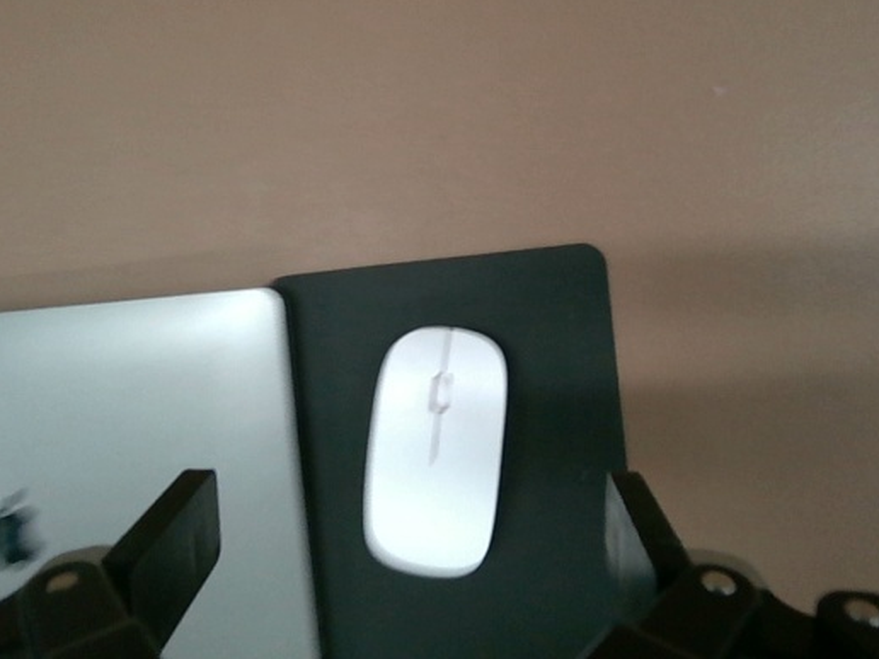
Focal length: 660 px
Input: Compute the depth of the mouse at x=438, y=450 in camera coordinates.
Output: About 30.0cm.
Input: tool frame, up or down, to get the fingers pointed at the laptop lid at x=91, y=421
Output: Move down.
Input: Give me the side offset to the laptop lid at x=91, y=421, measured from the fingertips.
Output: Probably 16.4cm to the left.
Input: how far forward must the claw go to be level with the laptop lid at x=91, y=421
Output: I'd say 14.9cm.
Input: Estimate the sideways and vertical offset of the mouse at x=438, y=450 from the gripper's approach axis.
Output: You'd move 0.3cm to the right and 3.7cm down.
